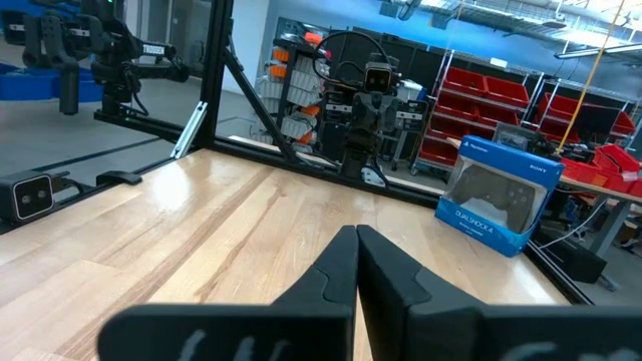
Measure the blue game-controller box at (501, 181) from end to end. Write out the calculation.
Physical size ≈ 18.5 cm
Opposite edges: (480, 241), (514, 148)
Size in the image = sqrt((514 - 480)^2 + (241 - 148)^2) = 99 px
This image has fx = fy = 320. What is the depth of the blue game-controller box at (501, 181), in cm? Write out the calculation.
Depth = focal length * physical size / size in the image = 320 * 18.5 / 99 = 59.8 cm
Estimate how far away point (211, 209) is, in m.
0.498
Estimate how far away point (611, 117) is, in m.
3.450
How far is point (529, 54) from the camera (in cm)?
469.4
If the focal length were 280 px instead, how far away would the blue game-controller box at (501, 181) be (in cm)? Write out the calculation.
Depth = focal length * physical size / size in the image = 280 * 18.5 / 99 = 52.3 cm
